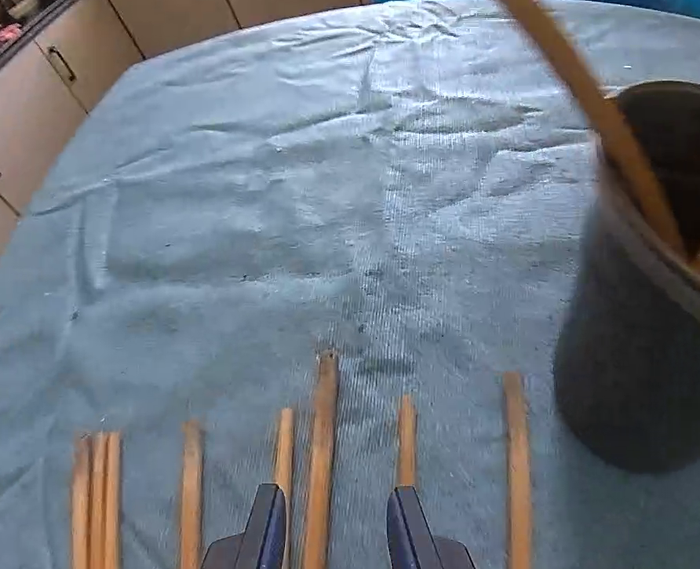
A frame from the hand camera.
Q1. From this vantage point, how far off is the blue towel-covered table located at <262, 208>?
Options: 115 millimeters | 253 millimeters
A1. 253 millimeters

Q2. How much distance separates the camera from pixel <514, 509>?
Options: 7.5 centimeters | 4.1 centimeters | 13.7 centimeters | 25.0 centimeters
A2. 13.7 centimeters

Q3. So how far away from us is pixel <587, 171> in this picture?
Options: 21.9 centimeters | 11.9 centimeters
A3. 21.9 centimeters

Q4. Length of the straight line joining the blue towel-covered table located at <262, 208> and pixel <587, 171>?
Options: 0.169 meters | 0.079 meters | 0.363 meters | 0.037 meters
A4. 0.169 meters

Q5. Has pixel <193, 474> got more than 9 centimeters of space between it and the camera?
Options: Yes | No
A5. Yes

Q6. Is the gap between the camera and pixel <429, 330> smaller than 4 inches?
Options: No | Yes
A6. No

